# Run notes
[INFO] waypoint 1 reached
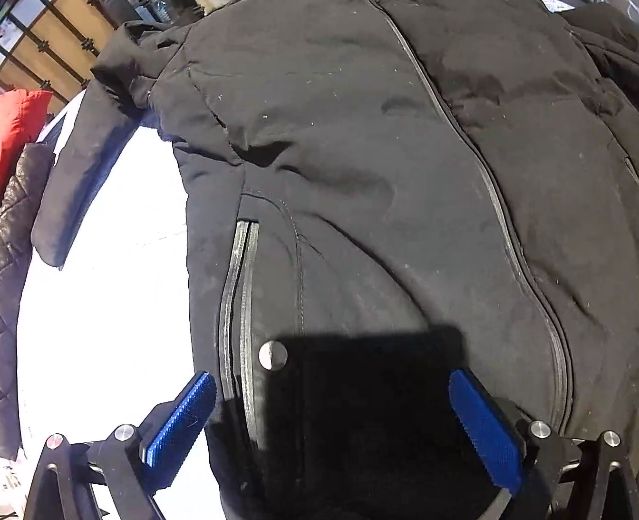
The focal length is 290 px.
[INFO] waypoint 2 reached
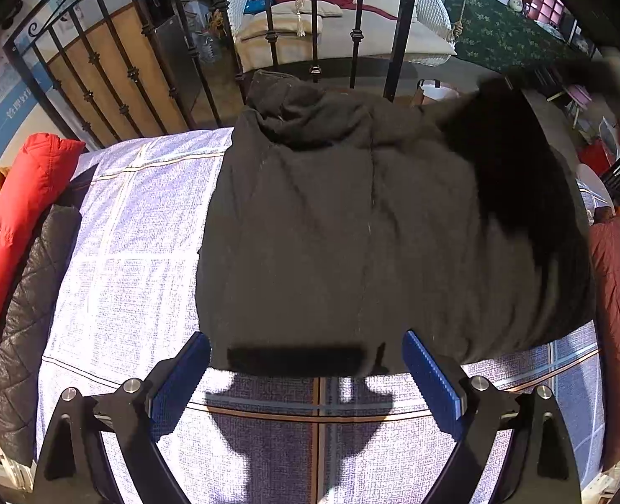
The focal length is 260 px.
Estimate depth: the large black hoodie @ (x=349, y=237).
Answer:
245 millimeters.
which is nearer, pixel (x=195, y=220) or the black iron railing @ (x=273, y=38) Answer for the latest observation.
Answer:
Pixel (x=195, y=220).
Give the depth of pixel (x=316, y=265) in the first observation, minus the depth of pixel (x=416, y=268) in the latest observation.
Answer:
-74 millimeters.
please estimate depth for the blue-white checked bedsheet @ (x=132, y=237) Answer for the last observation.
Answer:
275 millimeters.
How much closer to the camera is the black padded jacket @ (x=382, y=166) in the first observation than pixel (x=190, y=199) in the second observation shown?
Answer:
132 millimeters.
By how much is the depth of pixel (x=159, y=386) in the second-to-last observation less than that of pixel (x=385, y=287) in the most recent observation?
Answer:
45 millimeters.
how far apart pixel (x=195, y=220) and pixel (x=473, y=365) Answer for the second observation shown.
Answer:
353 millimeters.
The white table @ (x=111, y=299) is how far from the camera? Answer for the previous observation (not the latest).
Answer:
210 millimeters.
